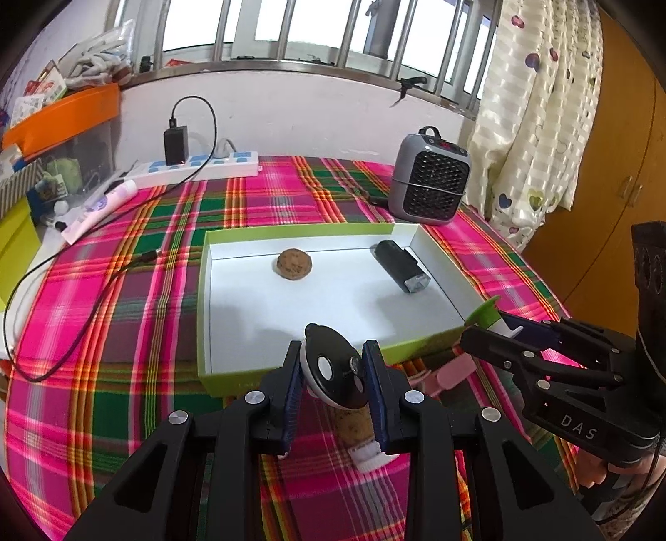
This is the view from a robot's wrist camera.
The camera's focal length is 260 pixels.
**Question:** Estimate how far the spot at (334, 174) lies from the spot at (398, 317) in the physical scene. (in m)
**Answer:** I get 0.338 meters.

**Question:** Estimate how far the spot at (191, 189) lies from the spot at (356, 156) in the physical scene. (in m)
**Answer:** I get 0.417 meters.

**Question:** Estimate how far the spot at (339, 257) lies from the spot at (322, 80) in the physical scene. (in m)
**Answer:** I get 0.453 meters.

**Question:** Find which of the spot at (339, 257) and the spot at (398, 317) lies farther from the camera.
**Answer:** I think the spot at (339, 257).

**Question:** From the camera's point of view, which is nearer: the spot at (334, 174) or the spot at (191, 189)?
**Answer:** The spot at (191, 189) is closer to the camera.

